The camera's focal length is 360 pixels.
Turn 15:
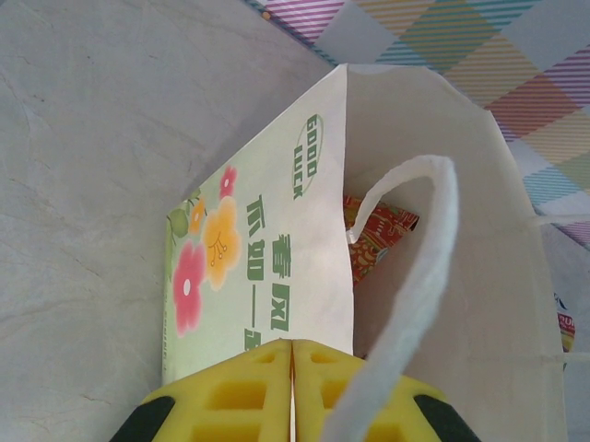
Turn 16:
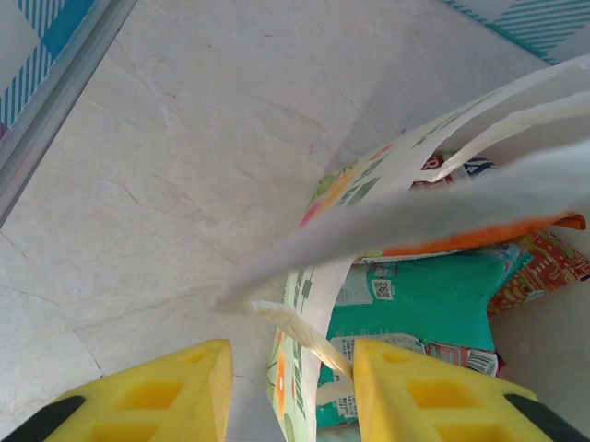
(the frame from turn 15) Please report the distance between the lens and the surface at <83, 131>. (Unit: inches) 13.7
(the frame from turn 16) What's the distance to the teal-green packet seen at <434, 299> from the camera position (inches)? 7.8
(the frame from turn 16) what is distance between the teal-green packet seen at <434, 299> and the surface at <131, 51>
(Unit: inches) 13.9
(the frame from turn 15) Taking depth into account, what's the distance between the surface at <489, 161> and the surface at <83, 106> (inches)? 14.2
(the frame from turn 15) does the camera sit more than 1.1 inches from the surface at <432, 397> Yes
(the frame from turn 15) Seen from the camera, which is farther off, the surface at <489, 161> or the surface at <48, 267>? surface at <48, 267>
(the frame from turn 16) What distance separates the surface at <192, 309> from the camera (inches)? 13.0
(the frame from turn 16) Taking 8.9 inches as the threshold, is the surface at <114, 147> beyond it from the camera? Yes
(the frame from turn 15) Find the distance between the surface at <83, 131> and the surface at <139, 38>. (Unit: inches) 5.3
